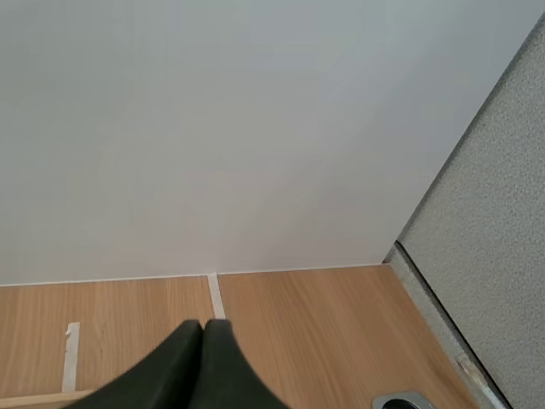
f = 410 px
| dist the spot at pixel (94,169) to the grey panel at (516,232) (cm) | 41.9 |
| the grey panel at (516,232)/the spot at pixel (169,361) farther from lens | grey panel at (516,232) |
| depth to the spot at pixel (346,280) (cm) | 58.0 |
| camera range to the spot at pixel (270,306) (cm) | 51.6 |
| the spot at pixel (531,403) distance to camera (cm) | 41.1 |
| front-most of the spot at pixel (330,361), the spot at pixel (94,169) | spot at pixel (94,169) |
